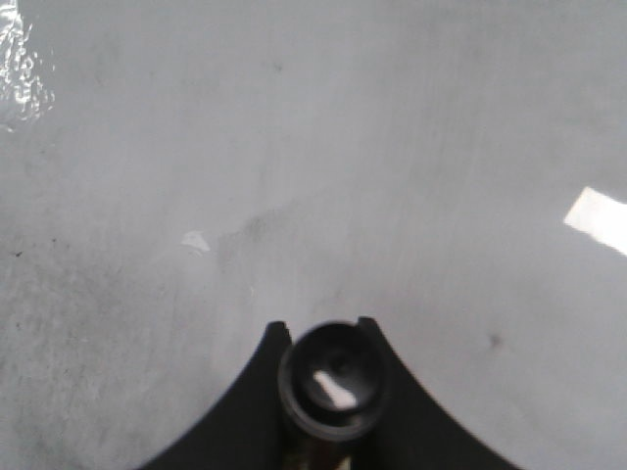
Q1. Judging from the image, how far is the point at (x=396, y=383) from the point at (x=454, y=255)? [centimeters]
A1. It's about 11.7 cm.

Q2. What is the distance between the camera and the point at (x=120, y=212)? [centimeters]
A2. 25.0 cm.

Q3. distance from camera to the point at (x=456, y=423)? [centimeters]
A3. Maybe 7.3 cm.

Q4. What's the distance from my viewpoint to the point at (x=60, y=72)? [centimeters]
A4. It's roughly 30.2 cm from the lens.

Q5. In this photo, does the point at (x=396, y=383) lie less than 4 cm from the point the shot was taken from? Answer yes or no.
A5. No

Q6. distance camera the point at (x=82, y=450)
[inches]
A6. 8.4 in or so.

